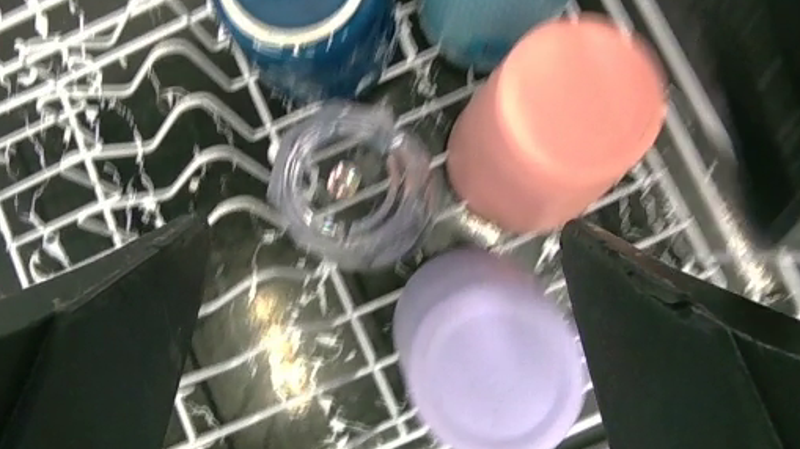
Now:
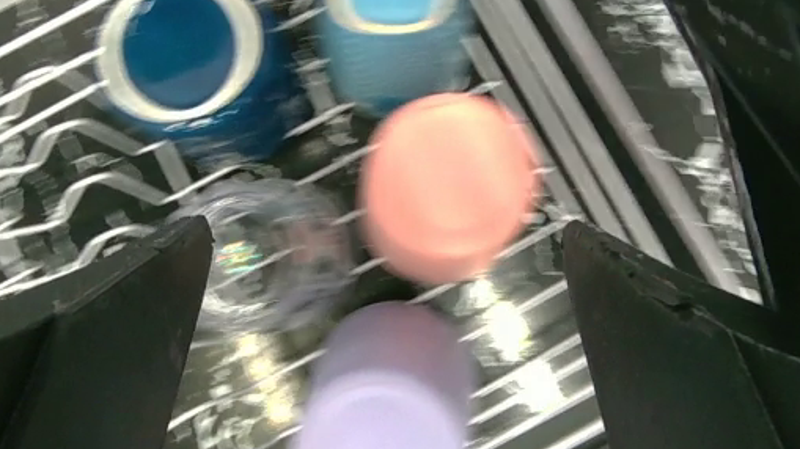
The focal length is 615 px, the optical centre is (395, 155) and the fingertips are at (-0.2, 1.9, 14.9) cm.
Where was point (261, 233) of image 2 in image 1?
[369, 161]
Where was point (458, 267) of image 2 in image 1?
[571, 202]
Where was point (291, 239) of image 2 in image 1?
[394, 170]
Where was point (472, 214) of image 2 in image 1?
[599, 140]
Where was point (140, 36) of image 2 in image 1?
out of view
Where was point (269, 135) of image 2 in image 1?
[366, 74]
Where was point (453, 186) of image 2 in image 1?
[582, 110]
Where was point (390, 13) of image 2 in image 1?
out of view
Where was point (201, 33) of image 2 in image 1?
out of view
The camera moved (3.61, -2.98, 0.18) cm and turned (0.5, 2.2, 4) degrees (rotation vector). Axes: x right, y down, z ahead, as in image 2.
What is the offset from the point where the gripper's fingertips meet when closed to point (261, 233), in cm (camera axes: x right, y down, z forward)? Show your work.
In image 1: (369, 161)
Lens distortion: small
Corrected for the turn = (369, 161) rotated by (-0.5, -2.2, -4) degrees = (346, 169)
Parallax in x = 346 - 261 = 85 px
Pixels from centre = 346 - 395 = -49 px
Depth = (focal length · move right - pixels from centre · move ahead) / parallax = (615 · 3.61 - (-49) · 0.18) / 85 = (2220.15 - (-8.82)) / 85 = 2228.97 / 85 = 26.2 cm
Right of the camera = (x - centre x) · depth / focal length = (261 - 395) · 26.2 / 615 = -5.7 cm
Down from the camera = (y - centre y) · depth / focal length = (233 - 155) · 26.2 / 615 = 3.3 cm
From the fingertips = (right, down, depth) - fingertips = (-5.7, 3.3, 26.2) - (-0.2, 1.9, 14.9) = (-5.5, 1.4, 11.3) cm
Would the fingertips close on that exact spot? no
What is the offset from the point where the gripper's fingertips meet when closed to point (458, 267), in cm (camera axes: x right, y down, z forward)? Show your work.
In image 1: (571, 202)
Lens distortion: small
Corrected for the turn = (571, 202) rotated by (-0.5, -2.2, -4) degrees = (549, 195)
Parallax in x = 549 - 458 = 91 px
Pixels from centre = 549 - 395 = 154 px
Depth = (focal length · move right - pixels from centre · move ahead) / parallax = (615 · 3.61 - 154 · 0.18) / 91 = (2220.15 - 27.72) / 91 = 2192.43 / 91 = 24.1 cm
Right of the camera = (x - centre x) · depth / focal length = (458 - 395) · 24.1 / 615 = 2.5 cm
Down from the camera = (y - centre y) · depth / focal length = (267 - 155) · 24.1 / 615 = 4.4 cm
From the fingertips = (right, down, depth) - fingertips = (2.5, 4.4, 24.1) - (-0.2, 1.9, 14.9) = (2.7, 2.5, 9.2) cm
Would the fingertips close on that exact spot? no
